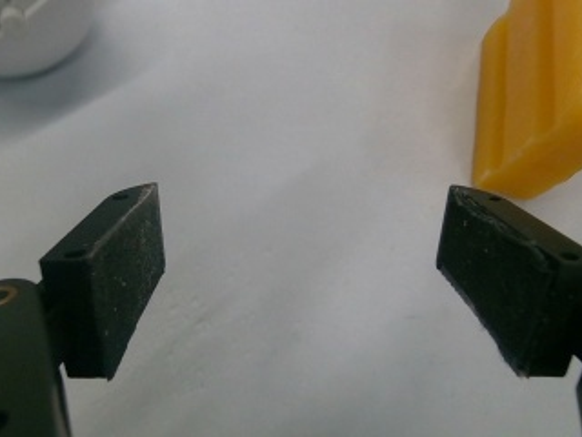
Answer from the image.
the block at pixel x=566, y=90 distance to camera: 14.6 cm
distance from camera to point x=515, y=264: 8.0 cm
sensor-to-point x=195, y=283 distance: 16.5 cm
d(point x=433, y=303, the block at pixel x=566, y=90): 9.6 cm
less depth (point x=184, y=37 vs point x=133, y=414): Point x=133, y=414
viewer distance to point x=10, y=79: 19.0 cm
